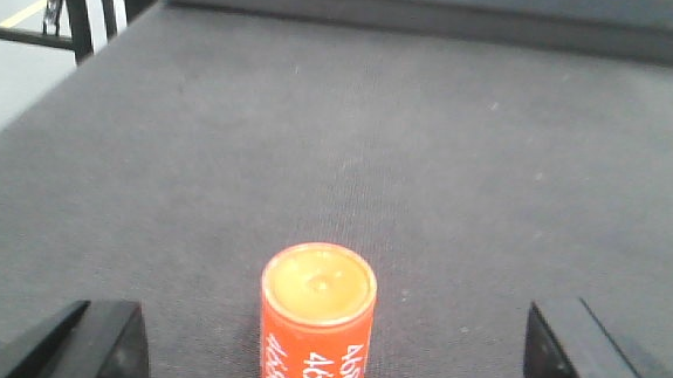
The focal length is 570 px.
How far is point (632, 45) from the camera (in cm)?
67.3
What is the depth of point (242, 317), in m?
0.31
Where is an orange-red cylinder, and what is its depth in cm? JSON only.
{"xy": [316, 346], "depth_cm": 21.2}
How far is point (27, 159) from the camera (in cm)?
41.9
